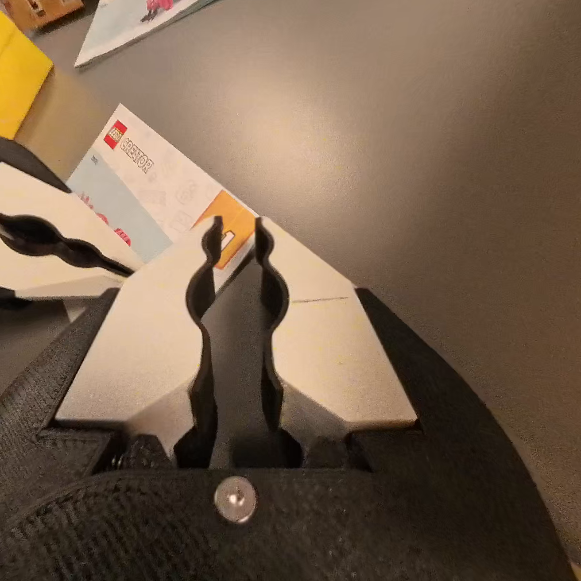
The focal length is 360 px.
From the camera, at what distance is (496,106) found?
0.452 ft

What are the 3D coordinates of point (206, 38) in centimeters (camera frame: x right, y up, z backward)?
(-6.2, 18.7, -23.8)

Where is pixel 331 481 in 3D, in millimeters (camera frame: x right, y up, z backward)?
(5, -27, -57)

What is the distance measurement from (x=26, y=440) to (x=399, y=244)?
12.5 cm

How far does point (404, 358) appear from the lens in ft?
0.271

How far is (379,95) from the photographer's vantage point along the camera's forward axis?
6.33 inches

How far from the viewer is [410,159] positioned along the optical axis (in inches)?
5.77

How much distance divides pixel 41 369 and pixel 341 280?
0.247 ft

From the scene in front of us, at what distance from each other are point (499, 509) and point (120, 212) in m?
0.232

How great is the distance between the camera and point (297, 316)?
89mm

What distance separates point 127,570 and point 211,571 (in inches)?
0.40

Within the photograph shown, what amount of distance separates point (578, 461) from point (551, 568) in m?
0.062

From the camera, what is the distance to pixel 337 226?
152mm

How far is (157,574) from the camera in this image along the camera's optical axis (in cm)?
4.5

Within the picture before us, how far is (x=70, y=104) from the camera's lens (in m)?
0.314

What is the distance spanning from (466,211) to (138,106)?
24.7cm

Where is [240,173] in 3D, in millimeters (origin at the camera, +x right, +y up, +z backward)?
(-28, 64, -184)

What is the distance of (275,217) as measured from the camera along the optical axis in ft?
0.548
